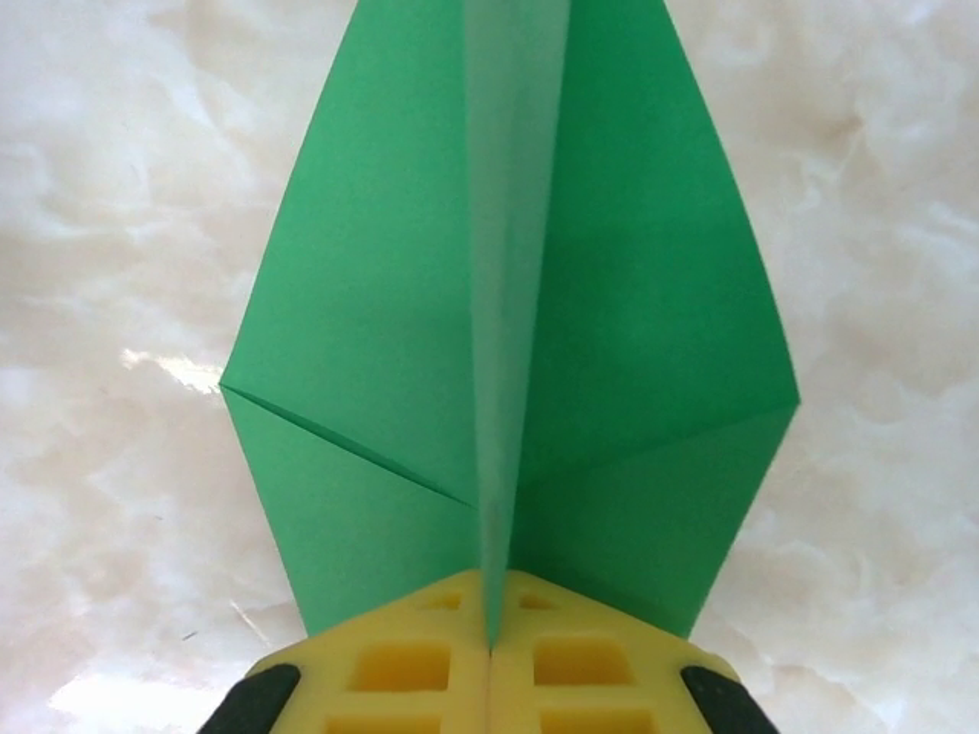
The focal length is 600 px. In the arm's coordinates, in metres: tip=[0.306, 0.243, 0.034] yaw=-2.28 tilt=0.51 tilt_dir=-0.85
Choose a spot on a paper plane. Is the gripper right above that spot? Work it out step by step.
Paper plane: pixel (383, 384)
Spot straight below the gripper: (481, 555)
Gap right in the picture ~ -0.019 m
Gap up in the picture ~ 0.034 m
Picture right, in the arm's axes = (cos(yaw), sin(yaw)) = (cos(-2.28), sin(-2.28)) = (-0.651, -0.759)
Picture up, in the arm's axes = (-sin(yaw), cos(yaw)) = (0.759, -0.651)
Move = gap right * picture right + gap up * picture up = -0.019 * (-0.651, -0.759) + 0.034 * (0.759, -0.651) = (0.038, -0.008) m
New position = tip + move = (0.306, 0.243) + (0.038, -0.008) = (0.344, 0.235) m
Distance to move = sqrt(0.038**2 + (-0.008)**2) = 0.039 m
Lined up (within 0.02 m)? 0.039 >= 0.02, so no
